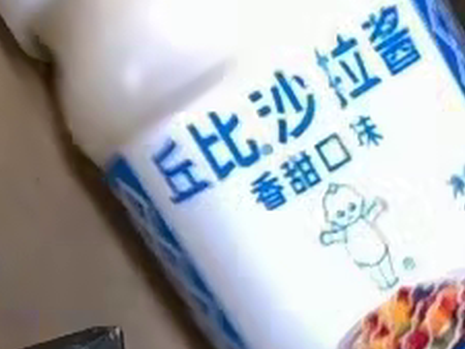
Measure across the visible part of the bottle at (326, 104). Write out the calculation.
Physical span ~ 4.9 cm
Edges: (130, 215), (460, 30)
Span in pixels = sqrt((460 - 130)**2 + (215 - 30)**2) = 378 px
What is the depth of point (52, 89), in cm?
11.9
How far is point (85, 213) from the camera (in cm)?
11.9
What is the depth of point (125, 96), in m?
0.098
